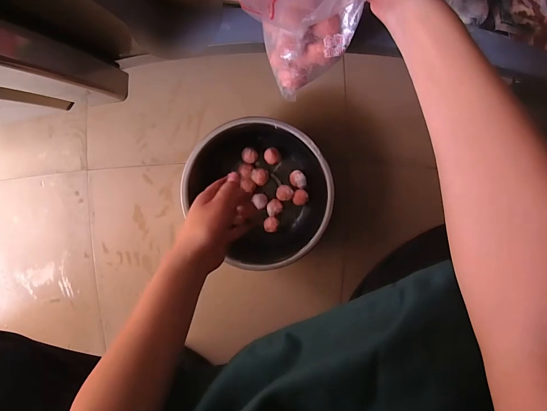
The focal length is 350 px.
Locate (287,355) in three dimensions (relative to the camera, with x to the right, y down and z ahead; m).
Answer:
(0.016, 0.143, 0.315)

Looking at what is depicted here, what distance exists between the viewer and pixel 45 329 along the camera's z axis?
678 millimetres

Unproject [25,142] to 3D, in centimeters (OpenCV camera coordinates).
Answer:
(-55.0, -16.2, 63.5)

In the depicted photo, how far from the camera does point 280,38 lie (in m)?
0.315

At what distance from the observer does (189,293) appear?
358 millimetres

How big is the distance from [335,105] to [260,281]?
0.332 m

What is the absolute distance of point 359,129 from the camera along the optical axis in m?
0.560

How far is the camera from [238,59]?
561 mm

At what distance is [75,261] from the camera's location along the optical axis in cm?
65.7

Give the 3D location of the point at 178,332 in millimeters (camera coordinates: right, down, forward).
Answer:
(-98, 133, 338)

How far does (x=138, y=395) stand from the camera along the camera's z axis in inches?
11.13

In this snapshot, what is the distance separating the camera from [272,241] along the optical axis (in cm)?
59.5

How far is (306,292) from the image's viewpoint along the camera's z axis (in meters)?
0.600
